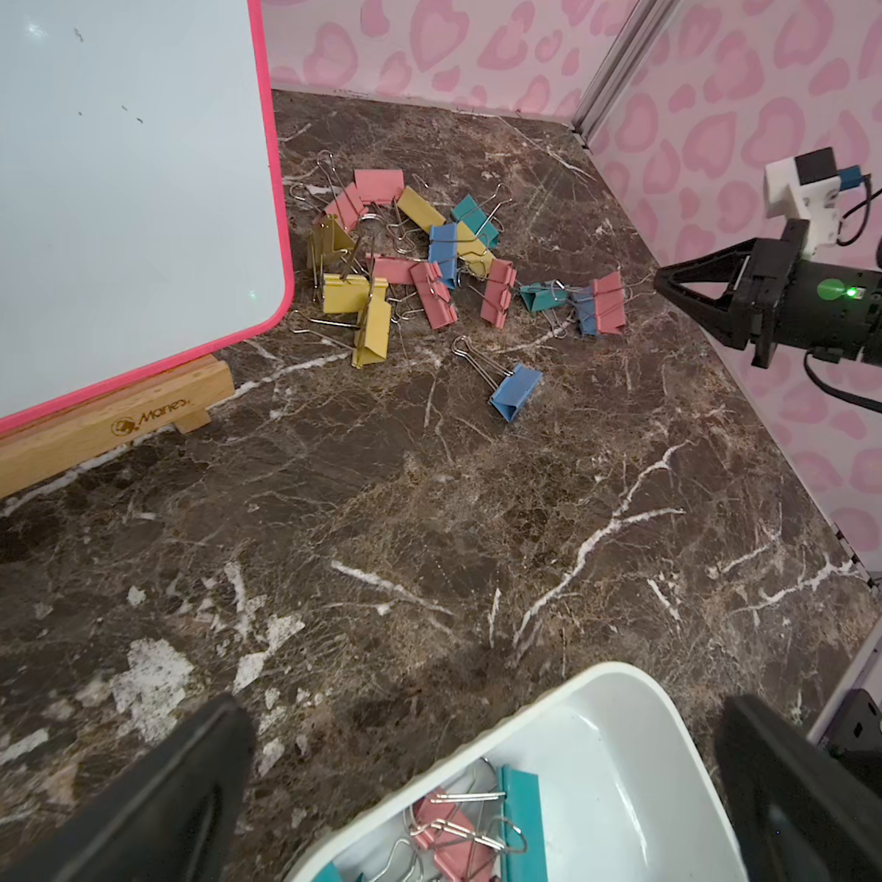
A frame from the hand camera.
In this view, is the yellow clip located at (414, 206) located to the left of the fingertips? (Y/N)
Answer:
Y.
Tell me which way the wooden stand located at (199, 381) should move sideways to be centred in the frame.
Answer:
Right.
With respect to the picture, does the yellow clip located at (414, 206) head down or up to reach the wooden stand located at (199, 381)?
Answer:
Down.
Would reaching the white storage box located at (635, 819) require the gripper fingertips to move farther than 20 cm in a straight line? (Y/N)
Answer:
Y.
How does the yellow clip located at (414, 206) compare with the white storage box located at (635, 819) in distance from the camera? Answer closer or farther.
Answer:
Farther.
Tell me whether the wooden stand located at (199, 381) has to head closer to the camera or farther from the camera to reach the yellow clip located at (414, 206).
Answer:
Farther.
